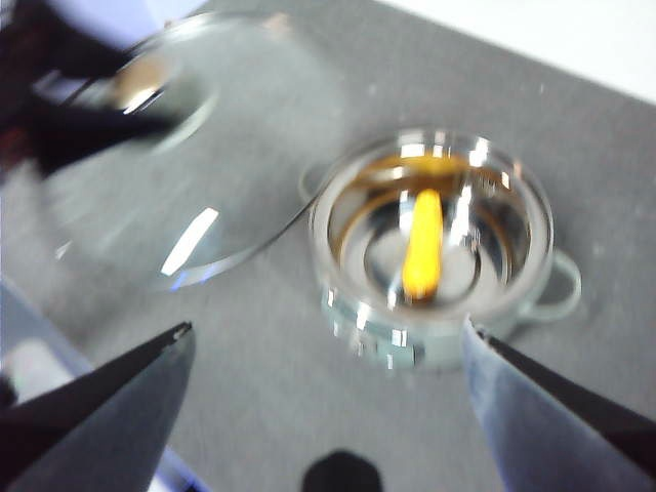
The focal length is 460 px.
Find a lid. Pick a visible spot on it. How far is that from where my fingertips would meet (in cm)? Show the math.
Where the fingertips would meet: at (335, 333), depth ≈ 13.4 cm
Lid: at (162, 210), depth ≈ 66.6 cm
Ahead = object depth - fingertip depth = 66.6 - 13.4 = 53.2 cm
Right of the fingertips ≈ -25.0 cm
Down from the fingertips ≈ -7.5 cm
Straight-line distance = sqrt(ahead^2 + right^2 + down^2) = sqrt(53.2^2 + (-25.0)^2 + (-7.5)^2) = 59.3 cm
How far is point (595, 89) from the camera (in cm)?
69.3
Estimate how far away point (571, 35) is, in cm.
67.5
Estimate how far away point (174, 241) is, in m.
0.638
